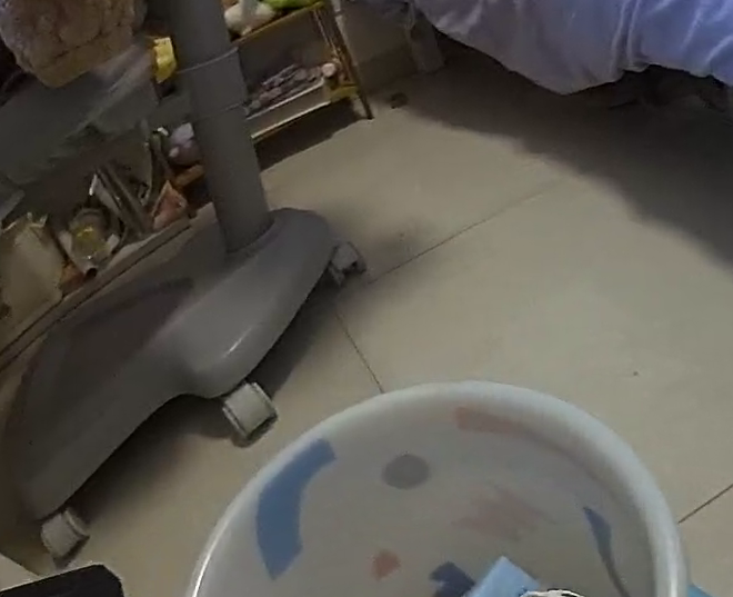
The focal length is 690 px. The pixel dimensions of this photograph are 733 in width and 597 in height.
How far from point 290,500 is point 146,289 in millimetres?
885

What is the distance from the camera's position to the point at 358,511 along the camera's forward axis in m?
0.301

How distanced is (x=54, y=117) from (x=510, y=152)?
2.504 feet

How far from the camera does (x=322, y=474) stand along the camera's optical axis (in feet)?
0.938

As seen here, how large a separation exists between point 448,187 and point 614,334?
0.512 m

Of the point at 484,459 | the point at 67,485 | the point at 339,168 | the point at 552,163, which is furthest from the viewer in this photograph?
the point at 339,168

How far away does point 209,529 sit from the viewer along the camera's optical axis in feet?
2.421

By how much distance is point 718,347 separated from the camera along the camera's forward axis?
63.1cm

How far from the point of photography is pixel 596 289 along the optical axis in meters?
0.777

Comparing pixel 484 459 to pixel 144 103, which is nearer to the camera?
pixel 484 459

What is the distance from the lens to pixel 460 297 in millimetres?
872

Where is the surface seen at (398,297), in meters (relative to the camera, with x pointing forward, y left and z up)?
(0.933, -0.042, 0.001)

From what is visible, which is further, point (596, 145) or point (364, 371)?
point (596, 145)

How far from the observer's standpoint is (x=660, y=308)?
0.708 meters

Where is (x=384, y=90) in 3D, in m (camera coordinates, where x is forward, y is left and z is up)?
(1.761, -0.021, 0.549)

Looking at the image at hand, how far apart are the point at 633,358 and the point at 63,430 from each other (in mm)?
727

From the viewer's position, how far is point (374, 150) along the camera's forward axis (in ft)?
4.696

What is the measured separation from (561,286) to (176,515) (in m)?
0.540

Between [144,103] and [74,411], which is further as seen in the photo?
[74,411]

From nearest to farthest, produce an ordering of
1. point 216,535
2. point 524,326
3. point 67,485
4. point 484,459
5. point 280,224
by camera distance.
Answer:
point 216,535 < point 484,459 < point 524,326 < point 67,485 < point 280,224

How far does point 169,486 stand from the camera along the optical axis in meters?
0.836

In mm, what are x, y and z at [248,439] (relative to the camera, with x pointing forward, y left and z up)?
(831, 149, -165)

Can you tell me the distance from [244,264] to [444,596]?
658 millimetres
